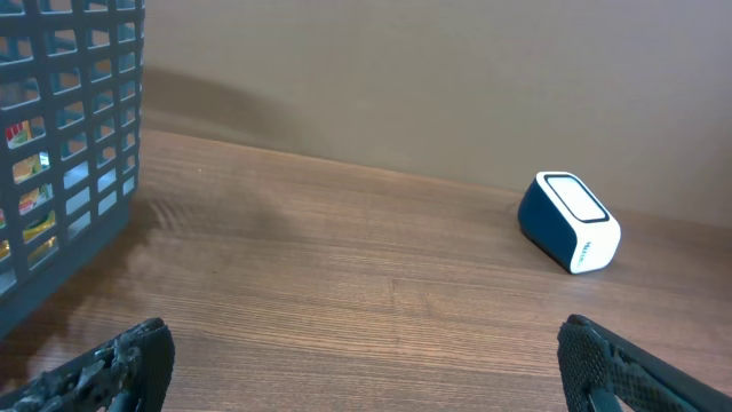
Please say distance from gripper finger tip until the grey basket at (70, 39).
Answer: My estimate: 28.7 cm.
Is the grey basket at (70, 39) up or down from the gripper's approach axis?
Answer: Move up.
